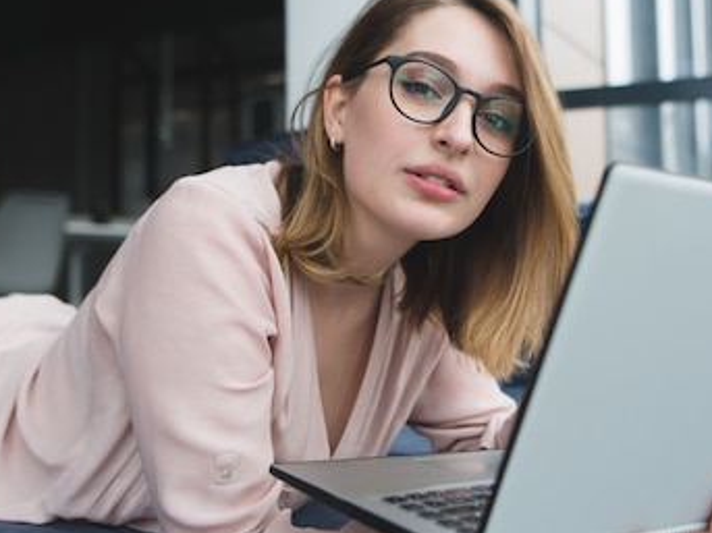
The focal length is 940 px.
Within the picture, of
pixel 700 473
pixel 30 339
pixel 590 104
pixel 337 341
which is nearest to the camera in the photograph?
pixel 700 473

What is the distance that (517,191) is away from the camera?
117 centimetres

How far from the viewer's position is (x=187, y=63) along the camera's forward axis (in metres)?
9.44

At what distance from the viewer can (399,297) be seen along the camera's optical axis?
4.22ft

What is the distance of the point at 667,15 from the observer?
2.70 meters

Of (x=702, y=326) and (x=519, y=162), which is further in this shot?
(x=519, y=162)

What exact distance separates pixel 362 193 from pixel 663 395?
0.45m

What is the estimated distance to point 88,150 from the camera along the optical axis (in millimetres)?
9833

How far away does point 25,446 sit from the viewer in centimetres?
126

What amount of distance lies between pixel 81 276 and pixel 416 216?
5.13 metres

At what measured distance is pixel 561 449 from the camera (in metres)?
0.63

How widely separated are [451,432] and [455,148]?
1.78 ft

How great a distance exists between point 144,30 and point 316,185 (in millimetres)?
7460

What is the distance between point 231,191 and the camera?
104cm

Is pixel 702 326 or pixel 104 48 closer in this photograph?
pixel 702 326

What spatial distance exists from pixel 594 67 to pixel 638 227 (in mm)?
2170

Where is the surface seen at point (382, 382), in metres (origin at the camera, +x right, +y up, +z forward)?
(0.04, -0.15, 1.26)

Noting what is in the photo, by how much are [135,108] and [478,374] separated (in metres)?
8.70

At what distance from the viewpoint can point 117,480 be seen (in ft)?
3.92

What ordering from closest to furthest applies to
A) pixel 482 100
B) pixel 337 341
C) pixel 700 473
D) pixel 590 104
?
1. pixel 700 473
2. pixel 482 100
3. pixel 337 341
4. pixel 590 104

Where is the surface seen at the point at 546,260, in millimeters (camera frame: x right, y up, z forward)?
(243, 8, 1191)

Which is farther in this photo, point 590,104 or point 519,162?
point 590,104

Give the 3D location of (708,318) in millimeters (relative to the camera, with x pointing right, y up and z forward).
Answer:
(256, -38, 679)
